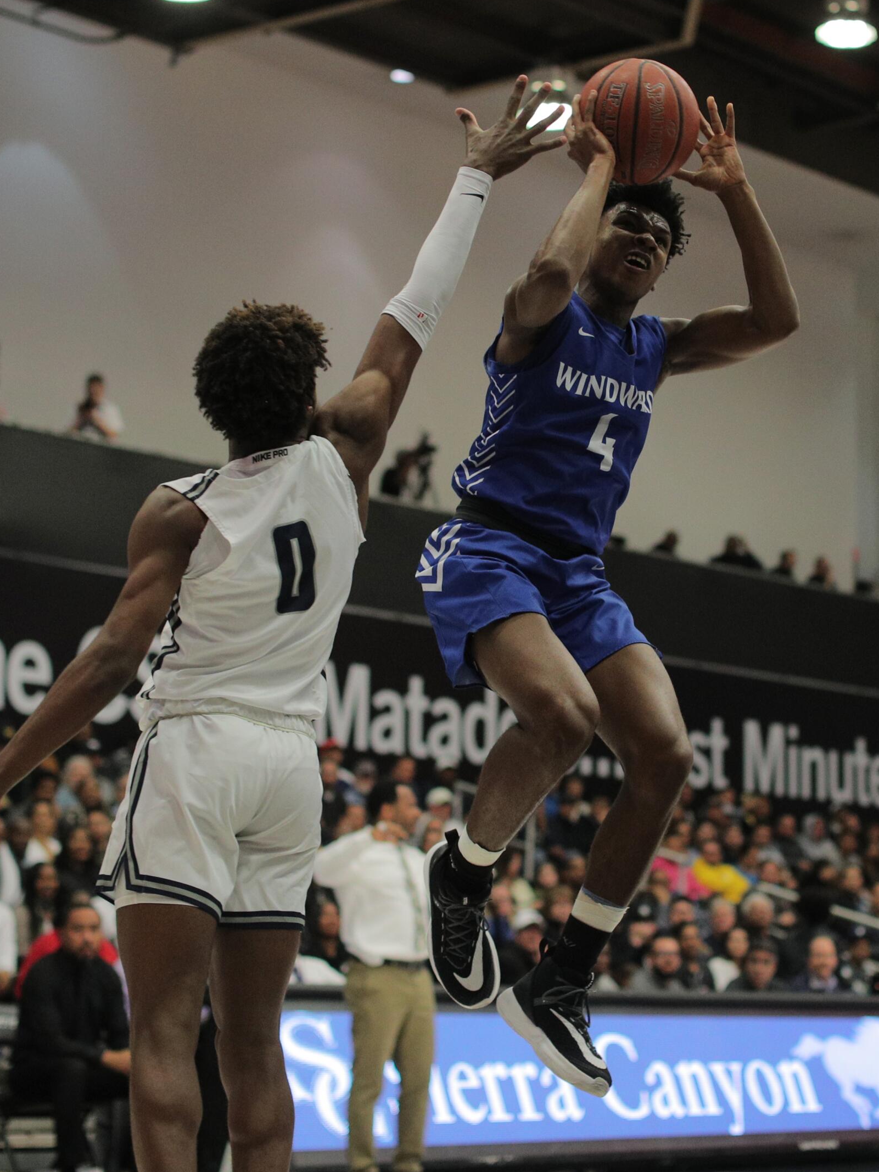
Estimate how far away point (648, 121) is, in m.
4.496
